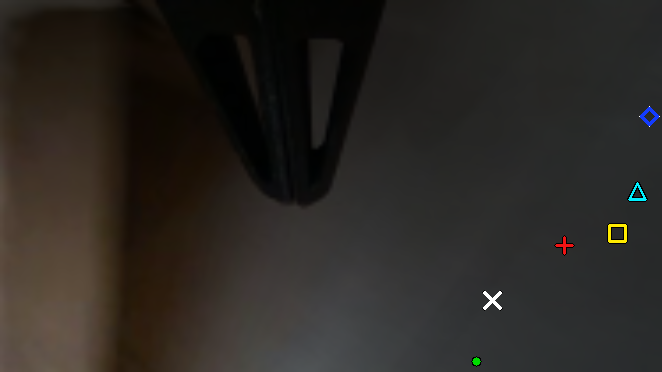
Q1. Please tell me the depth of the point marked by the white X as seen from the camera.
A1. 23.5 centimetres

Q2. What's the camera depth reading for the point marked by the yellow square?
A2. 22.3 centimetres

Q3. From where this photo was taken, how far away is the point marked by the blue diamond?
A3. 22.6 centimetres

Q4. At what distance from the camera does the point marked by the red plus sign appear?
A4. 22.9 centimetres

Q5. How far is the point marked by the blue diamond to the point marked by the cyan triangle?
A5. 3.6 centimetres

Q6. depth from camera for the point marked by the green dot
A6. 23.3 centimetres

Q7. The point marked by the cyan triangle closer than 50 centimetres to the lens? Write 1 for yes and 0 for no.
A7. 1

